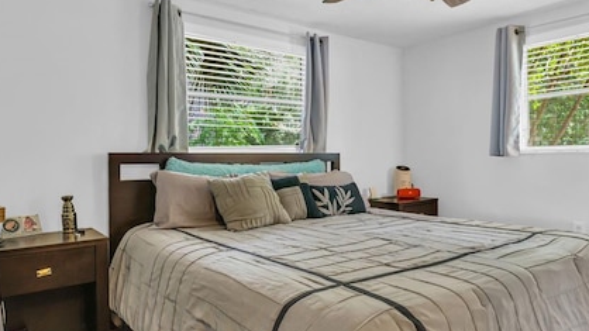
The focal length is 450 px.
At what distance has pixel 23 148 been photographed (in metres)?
2.79

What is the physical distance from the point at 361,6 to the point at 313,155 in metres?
1.30

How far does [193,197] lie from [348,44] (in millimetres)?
2395

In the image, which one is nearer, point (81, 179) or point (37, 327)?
point (37, 327)

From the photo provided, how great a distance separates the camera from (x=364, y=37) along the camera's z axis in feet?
14.5

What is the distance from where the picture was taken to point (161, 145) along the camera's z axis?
3.17 metres

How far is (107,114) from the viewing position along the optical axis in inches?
121

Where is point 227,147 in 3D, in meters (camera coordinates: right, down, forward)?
(-0.53, -0.15, 3.66)

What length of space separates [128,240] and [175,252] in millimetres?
716

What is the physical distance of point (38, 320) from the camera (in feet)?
8.28

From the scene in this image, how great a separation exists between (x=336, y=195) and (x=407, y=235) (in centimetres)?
93

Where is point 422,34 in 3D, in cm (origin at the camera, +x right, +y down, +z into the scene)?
(124, -127, 430)

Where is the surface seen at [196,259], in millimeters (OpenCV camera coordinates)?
(-424, 411, 2022)

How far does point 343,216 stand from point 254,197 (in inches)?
27.2

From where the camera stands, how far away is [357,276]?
1.61 metres

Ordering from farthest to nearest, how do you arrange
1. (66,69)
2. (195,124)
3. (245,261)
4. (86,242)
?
(195,124) > (66,69) > (86,242) > (245,261)

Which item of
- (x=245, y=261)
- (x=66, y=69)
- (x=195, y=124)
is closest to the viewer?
(x=245, y=261)

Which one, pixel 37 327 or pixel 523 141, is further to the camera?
pixel 523 141

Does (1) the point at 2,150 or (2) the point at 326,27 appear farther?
(2) the point at 326,27

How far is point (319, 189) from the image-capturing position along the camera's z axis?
127 inches

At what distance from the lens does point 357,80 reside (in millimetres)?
4468

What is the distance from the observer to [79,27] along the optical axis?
298cm

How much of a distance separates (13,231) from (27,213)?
0.31 meters
